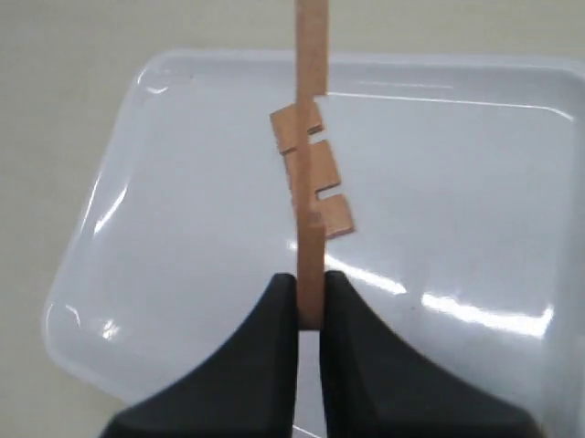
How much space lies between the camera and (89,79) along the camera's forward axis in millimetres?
322

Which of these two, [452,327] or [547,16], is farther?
[547,16]

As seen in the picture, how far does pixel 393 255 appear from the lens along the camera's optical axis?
0.198 metres

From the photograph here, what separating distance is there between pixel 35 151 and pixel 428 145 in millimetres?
267

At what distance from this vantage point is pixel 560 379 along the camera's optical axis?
0.162m

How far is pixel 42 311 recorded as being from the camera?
26.8 cm

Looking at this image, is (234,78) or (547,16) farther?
(234,78)

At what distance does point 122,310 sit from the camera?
0.802 ft

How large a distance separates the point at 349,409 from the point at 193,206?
199 millimetres

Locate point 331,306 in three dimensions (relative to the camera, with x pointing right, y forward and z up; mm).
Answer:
(9, 97, -23)

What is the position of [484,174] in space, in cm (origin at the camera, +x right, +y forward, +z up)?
(8.3, 19.4, 1.1)

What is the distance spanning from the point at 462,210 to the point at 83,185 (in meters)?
0.228

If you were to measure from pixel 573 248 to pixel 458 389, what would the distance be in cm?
13.8

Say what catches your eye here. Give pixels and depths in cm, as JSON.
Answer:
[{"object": "tray", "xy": [476, 182], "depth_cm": 19.5}, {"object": "stick", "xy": [311, 54], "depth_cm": 9.7}]

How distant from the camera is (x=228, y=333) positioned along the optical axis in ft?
0.710

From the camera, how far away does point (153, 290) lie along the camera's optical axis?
0.241m

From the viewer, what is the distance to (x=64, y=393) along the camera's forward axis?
0.244 metres

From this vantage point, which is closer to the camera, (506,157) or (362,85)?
(506,157)
